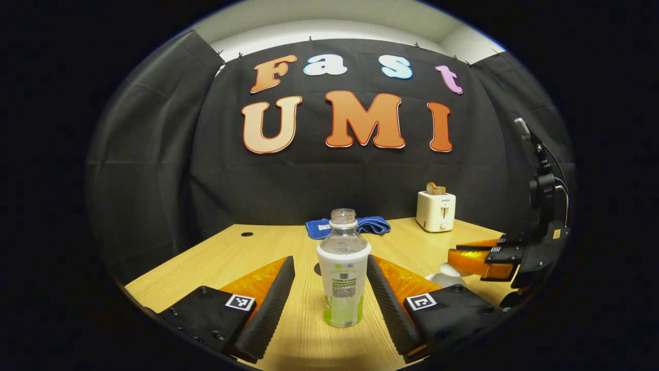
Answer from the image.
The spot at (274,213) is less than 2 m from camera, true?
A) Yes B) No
A
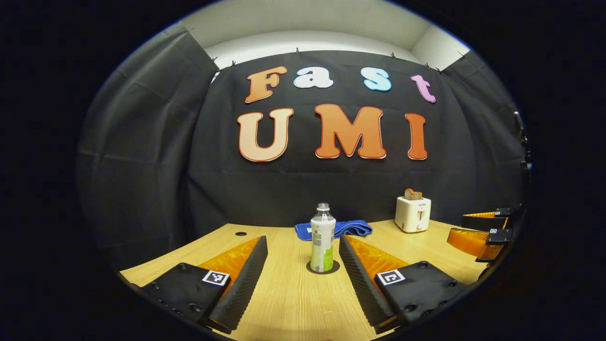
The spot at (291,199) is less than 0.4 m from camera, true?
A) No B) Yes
A
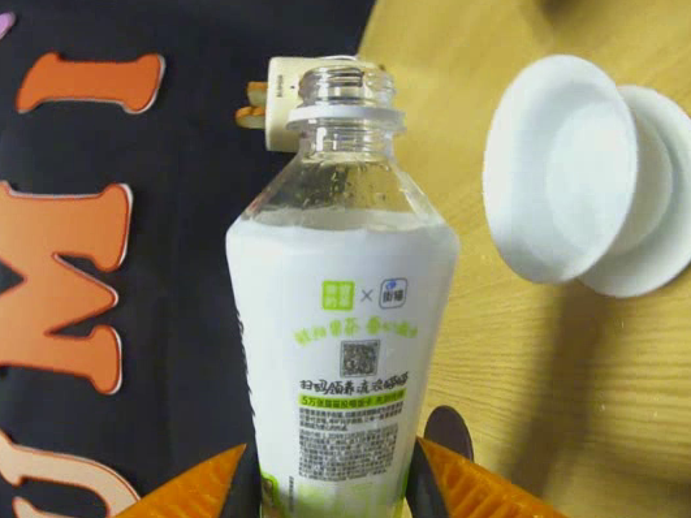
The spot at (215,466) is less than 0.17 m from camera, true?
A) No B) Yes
B
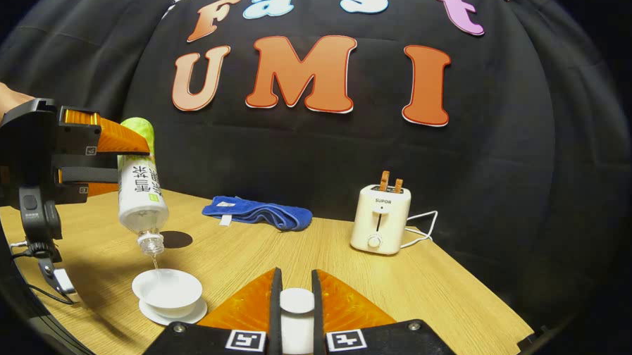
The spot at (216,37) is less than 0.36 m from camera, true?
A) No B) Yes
A
